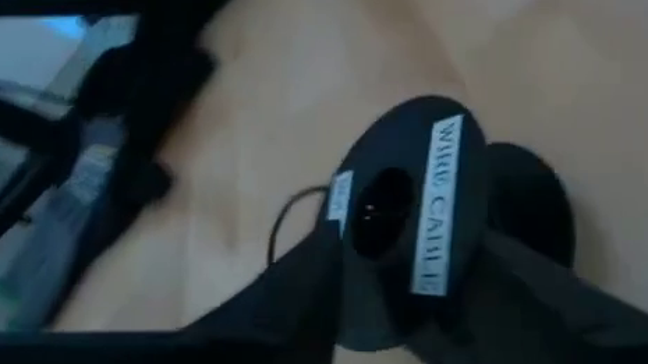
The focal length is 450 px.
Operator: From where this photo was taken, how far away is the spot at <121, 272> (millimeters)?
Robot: 305 millimeters
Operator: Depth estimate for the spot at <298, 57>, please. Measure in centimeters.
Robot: 25.7 centimeters
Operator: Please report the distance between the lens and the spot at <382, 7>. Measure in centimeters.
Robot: 22.0 centimeters
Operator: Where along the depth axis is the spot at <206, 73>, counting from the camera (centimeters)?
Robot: 33.6 centimeters
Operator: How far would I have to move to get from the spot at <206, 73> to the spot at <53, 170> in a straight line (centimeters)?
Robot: 25.3 centimeters
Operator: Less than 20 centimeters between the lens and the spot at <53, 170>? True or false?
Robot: False
